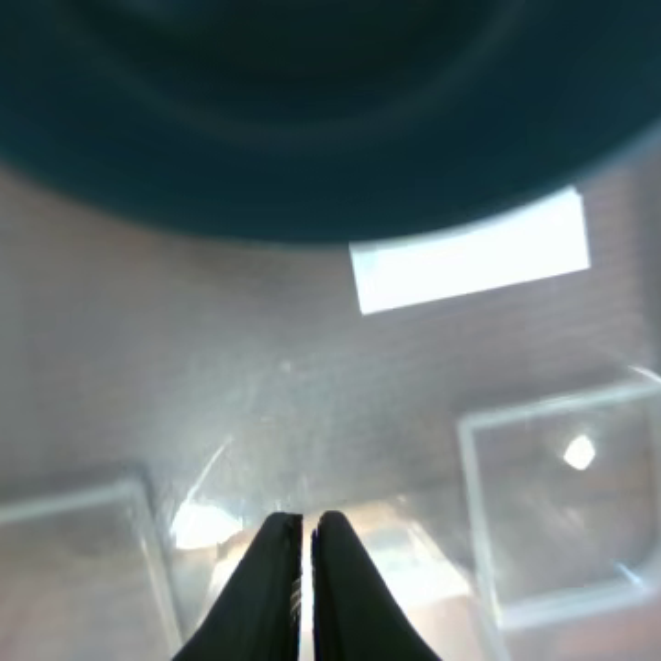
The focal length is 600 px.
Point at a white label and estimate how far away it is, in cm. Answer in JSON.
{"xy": [474, 259], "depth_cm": 18.2}
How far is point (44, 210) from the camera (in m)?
0.170
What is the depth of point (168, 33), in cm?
15.7
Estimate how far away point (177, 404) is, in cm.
18.3
